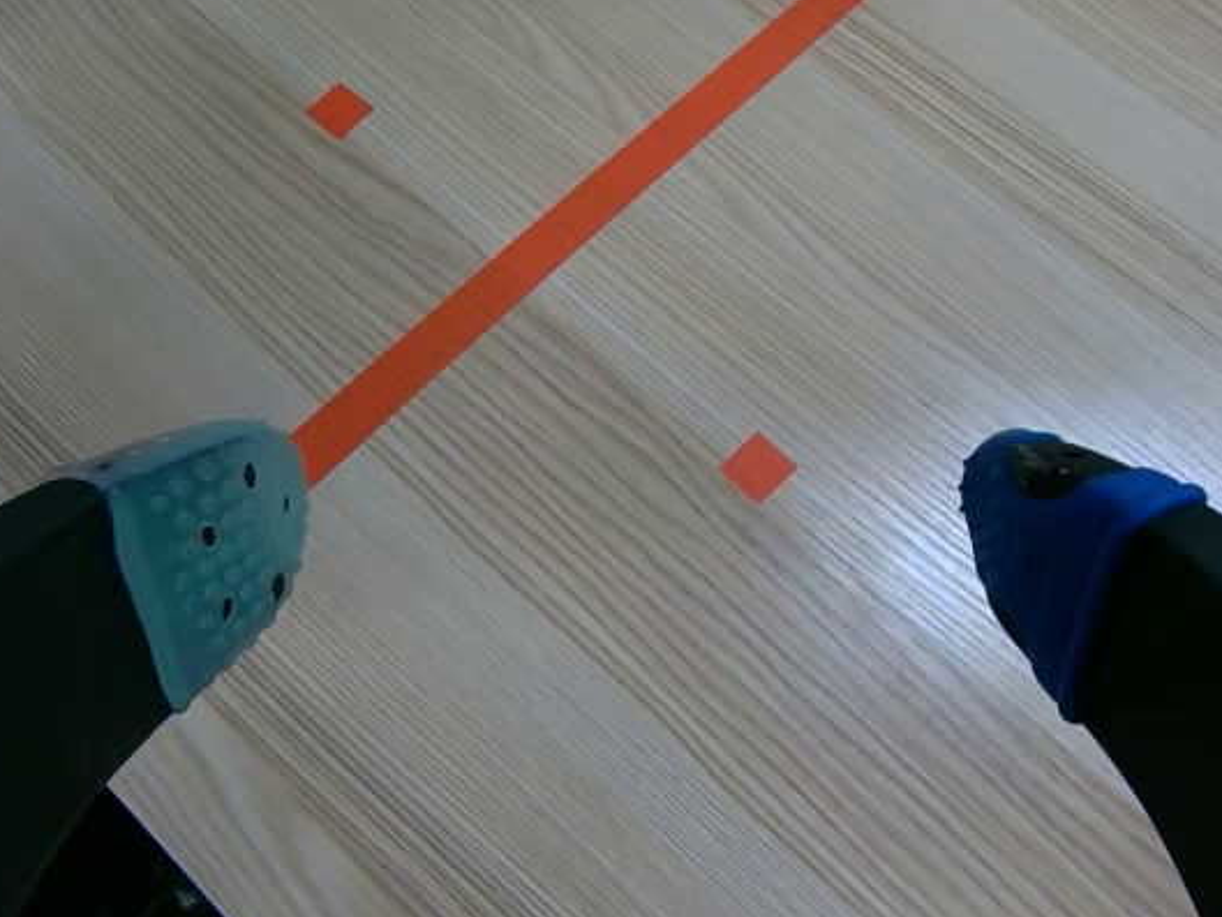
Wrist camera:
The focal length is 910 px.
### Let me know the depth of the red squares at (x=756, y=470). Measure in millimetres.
315 millimetres or so.

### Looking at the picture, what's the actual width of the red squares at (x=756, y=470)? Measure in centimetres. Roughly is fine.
I'd say 2 centimetres.

